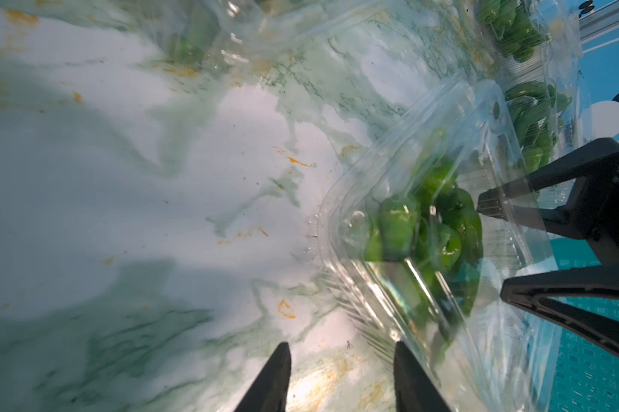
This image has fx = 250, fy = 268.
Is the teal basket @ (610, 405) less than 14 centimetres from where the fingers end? No.
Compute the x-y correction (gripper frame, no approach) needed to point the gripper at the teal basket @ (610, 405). Right: 26.8 centimetres, then down: 18.5 centimetres.
